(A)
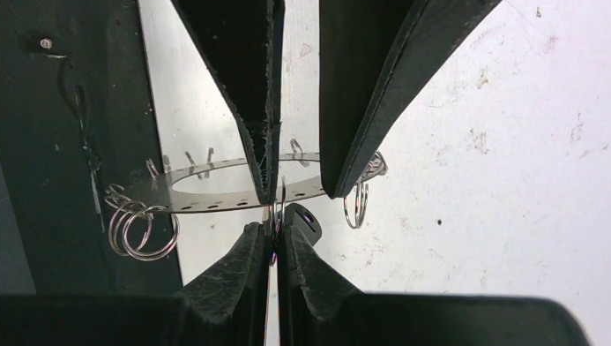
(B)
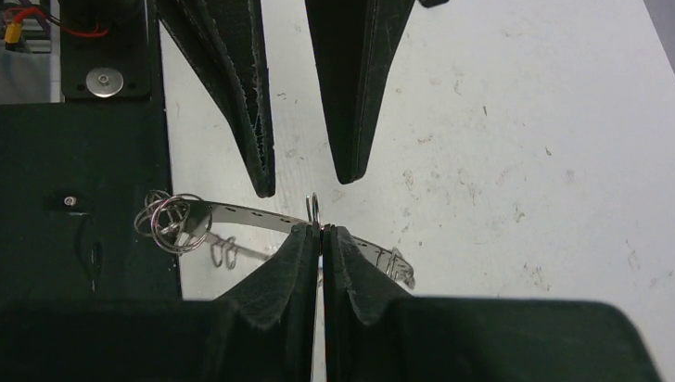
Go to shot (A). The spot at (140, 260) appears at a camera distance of 0.362 metres.
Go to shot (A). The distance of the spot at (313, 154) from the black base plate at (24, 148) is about 0.261 metres.
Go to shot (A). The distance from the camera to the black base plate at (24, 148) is 0.310 metres.
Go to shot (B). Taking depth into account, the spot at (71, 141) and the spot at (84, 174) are 0.031 metres apart.
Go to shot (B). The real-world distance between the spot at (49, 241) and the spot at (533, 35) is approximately 0.584 metres.
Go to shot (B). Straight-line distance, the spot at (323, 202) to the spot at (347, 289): 0.295 metres.
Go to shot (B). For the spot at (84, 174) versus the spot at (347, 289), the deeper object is the spot at (84, 174).
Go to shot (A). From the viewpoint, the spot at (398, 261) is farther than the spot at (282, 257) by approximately 0.339 metres.
